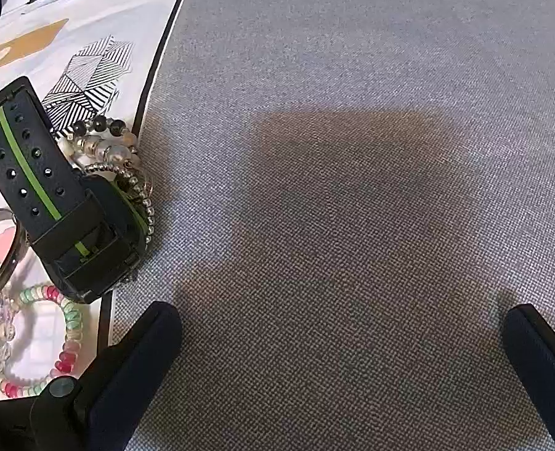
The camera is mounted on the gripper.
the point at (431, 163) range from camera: 14 cm
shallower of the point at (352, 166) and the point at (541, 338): the point at (541, 338)
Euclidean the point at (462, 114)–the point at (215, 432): 16 cm
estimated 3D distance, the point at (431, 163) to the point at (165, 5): 24 cm
